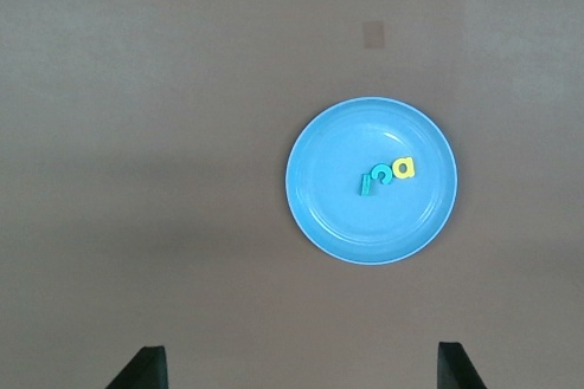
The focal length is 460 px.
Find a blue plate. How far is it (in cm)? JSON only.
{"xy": [363, 219], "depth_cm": 56.0}
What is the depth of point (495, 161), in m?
0.547
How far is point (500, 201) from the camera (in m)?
0.555
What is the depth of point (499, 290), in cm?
57.5
